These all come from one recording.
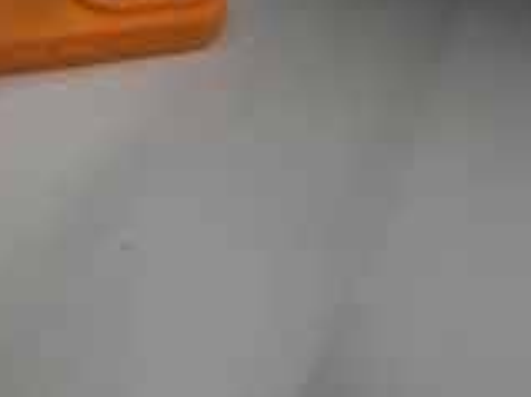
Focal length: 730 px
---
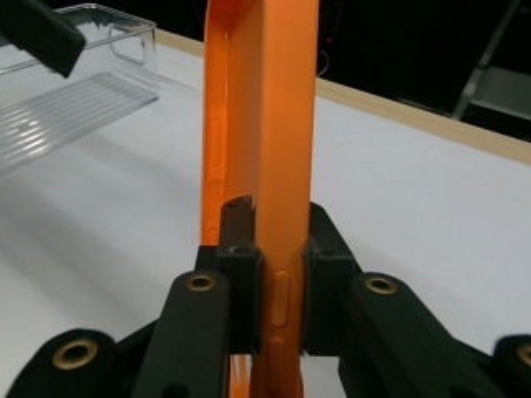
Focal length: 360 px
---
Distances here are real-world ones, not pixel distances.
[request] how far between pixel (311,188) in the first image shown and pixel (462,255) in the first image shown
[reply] 4.2 cm
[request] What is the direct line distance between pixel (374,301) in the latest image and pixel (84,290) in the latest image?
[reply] 18.0 cm
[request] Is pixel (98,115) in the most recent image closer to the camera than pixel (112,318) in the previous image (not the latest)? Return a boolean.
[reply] False
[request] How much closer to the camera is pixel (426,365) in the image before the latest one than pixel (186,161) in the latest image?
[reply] 12.8 cm
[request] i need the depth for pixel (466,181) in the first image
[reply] 21.0 cm
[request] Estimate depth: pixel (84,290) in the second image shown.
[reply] 19.4 cm
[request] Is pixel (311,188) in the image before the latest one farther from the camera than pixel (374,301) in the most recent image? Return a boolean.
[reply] True
